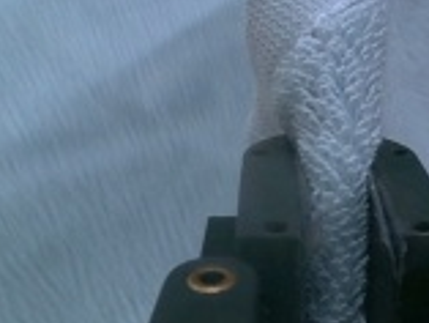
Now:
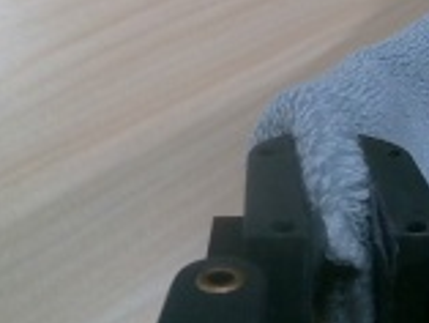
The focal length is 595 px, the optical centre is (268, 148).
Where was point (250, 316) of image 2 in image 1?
on the gripper
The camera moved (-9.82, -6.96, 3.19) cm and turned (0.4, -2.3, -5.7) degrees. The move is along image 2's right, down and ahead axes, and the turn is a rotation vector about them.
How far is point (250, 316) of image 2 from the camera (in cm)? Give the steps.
Match in image 1: it moves with the camera, so can't triangulate
Estimated depth: about 6.6 cm
